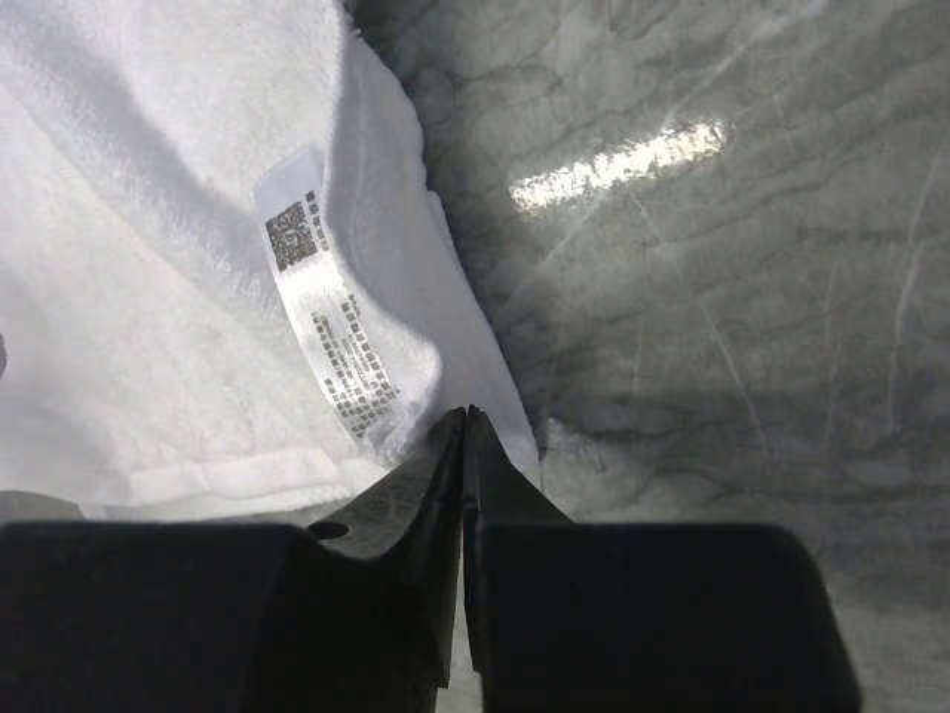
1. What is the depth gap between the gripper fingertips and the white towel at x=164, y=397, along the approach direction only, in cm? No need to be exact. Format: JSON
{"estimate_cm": 6}
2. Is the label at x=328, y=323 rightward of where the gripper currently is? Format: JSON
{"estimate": false}
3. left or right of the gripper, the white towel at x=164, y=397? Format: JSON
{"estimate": "left"}
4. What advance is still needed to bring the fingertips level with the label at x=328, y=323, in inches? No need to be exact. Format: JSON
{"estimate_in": 1}
